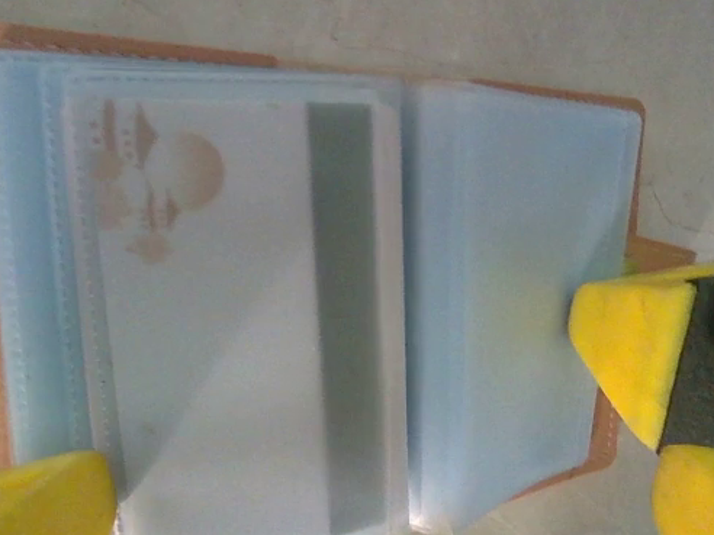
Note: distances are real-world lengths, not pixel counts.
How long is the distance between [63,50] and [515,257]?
0.311 feet

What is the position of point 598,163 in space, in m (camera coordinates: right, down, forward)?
(0.058, -0.025, 0.135)

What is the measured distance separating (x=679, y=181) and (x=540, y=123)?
70 millimetres

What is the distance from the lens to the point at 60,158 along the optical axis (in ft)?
0.283

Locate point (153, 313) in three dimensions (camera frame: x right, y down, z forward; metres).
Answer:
(-0.033, 0.008, 0.094)

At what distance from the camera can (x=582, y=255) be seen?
0.138m

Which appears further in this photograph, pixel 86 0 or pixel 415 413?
pixel 415 413

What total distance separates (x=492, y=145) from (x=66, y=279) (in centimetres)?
8.3

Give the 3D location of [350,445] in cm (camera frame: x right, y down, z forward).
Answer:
(-0.1, 3.6, 11.5)

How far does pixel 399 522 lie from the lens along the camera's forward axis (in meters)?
0.124

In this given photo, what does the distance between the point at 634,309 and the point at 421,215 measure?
0.157 ft

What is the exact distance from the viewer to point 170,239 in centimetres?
9.4

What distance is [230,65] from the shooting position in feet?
0.347

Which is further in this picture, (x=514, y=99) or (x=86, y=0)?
(x=514, y=99)

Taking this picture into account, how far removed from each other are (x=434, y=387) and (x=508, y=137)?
2.18 inches

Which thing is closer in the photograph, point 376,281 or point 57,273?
point 57,273

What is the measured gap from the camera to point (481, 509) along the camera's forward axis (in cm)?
13.1

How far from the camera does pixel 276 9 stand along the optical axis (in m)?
0.108

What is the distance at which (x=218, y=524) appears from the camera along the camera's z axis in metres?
0.104

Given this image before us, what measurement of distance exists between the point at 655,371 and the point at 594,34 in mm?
87

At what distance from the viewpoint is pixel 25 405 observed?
0.299 ft
